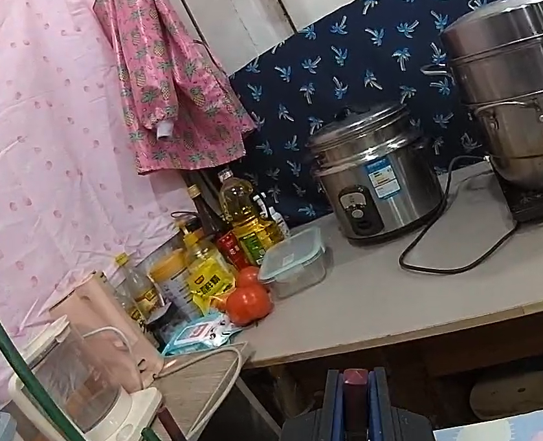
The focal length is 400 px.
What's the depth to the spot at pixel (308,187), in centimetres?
120.3 cm.

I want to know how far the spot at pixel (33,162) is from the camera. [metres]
0.844 m.

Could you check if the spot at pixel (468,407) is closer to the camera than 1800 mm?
Yes.

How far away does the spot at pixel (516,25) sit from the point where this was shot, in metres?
0.465 m.

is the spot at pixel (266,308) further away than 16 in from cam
Yes.

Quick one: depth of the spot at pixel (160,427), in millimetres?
564 mm.

